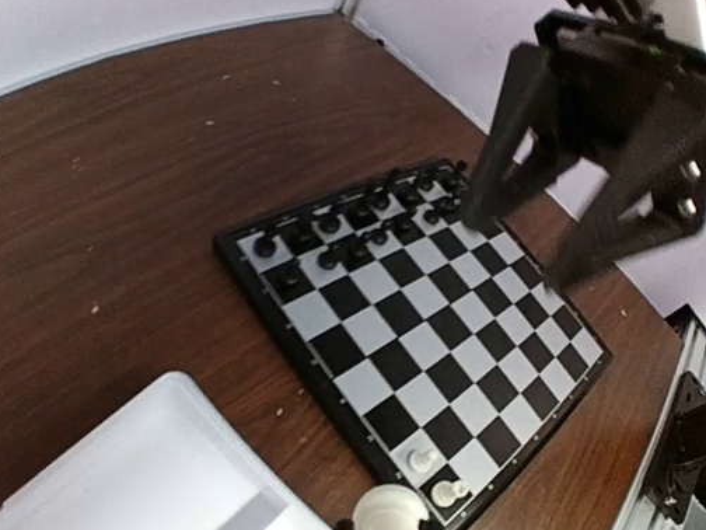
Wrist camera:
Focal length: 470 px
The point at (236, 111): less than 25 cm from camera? no
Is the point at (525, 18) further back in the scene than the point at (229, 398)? yes
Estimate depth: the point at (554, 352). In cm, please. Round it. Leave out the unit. 40
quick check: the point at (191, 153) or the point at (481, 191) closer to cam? point at (481, 191)
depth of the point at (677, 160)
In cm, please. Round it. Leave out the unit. 12
